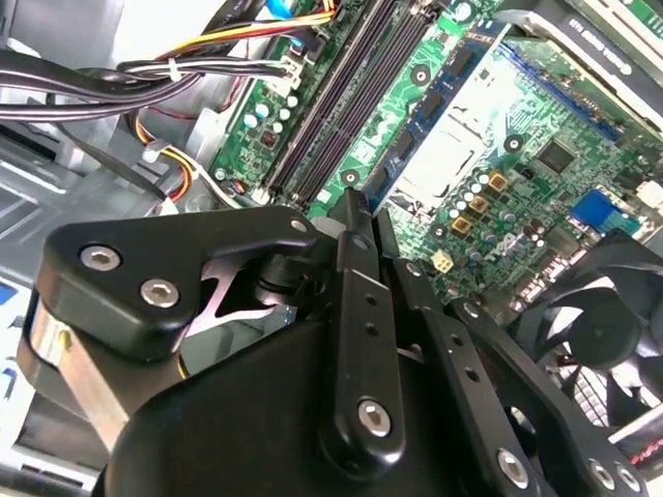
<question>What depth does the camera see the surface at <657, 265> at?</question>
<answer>The depth is 0.204 metres.</answer>
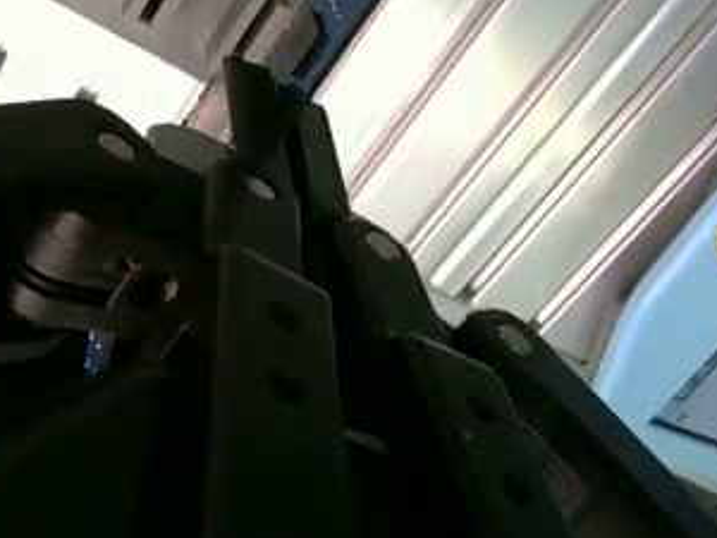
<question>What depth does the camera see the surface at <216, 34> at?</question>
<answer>The depth is 0.351 metres.</answer>
